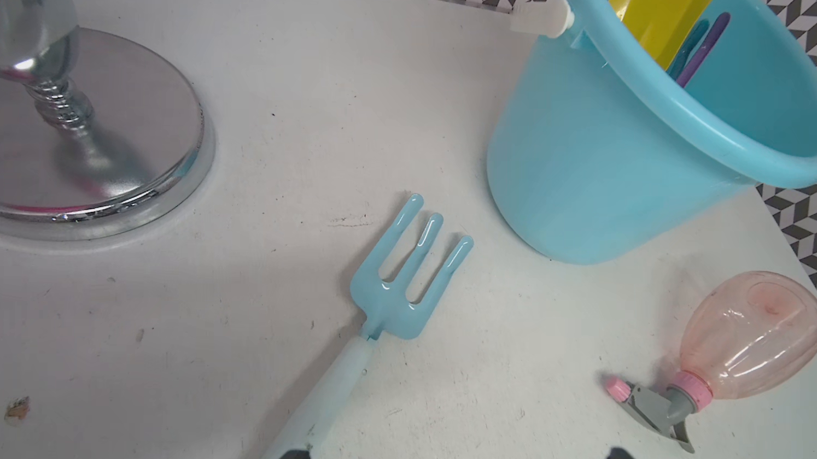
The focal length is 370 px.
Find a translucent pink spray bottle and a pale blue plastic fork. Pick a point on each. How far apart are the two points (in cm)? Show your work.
Translucent pink spray bottle: at (754, 334), depth: about 31.3 cm
Pale blue plastic fork: at (397, 316), depth: about 26.6 cm
Difference across the image: about 30.0 cm
Depth difference = 31.3 - 26.6 = 4.7 cm
Distance = sqrt(difference across the image^2 + depth difference^2) = sqrt(30.0^2 + 4.7^2) = 30.4 cm
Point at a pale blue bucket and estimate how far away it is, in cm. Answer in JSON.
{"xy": [616, 152], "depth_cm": 22.7}
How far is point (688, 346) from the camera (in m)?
0.336
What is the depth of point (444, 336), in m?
0.283
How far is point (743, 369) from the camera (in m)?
0.306
